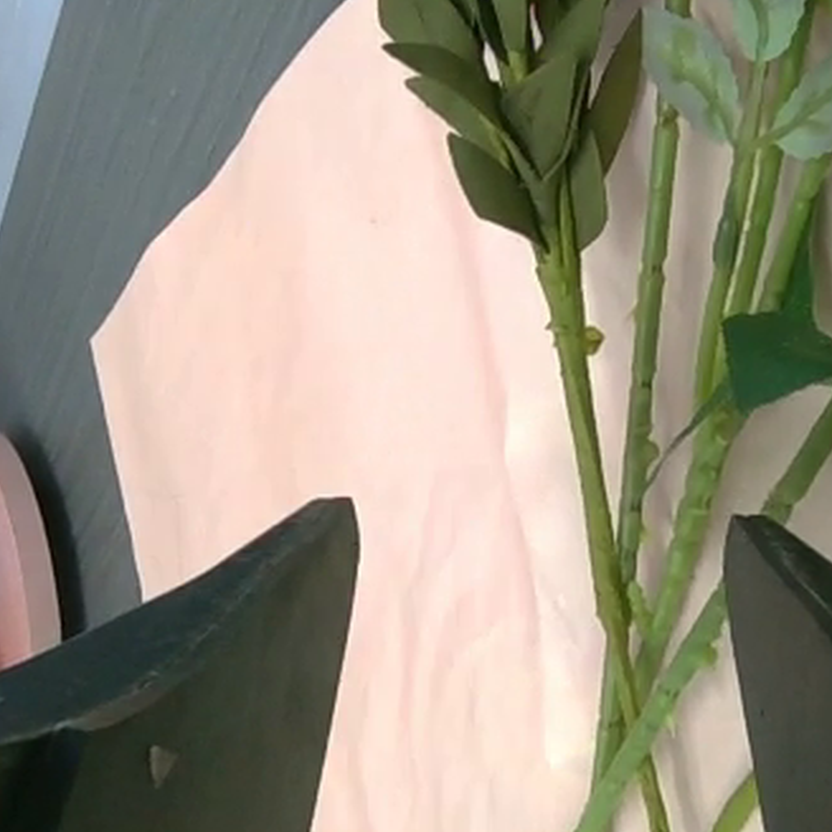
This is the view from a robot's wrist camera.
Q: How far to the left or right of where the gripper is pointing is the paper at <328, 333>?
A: left: 66 mm
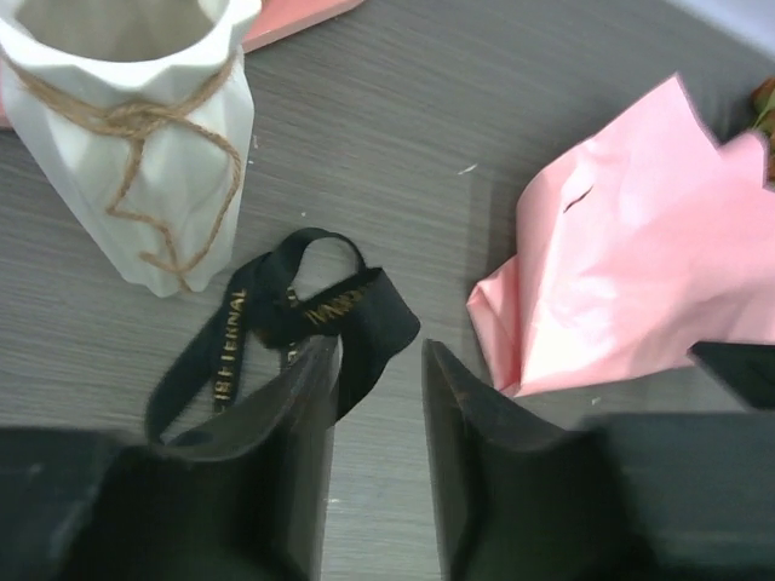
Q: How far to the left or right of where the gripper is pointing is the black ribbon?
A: left: 68 mm
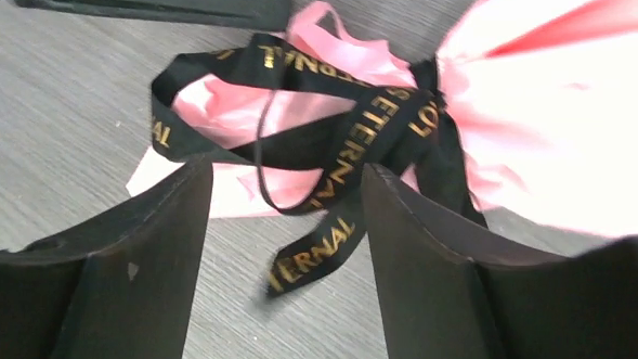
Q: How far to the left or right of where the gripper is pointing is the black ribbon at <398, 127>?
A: right: 48 mm
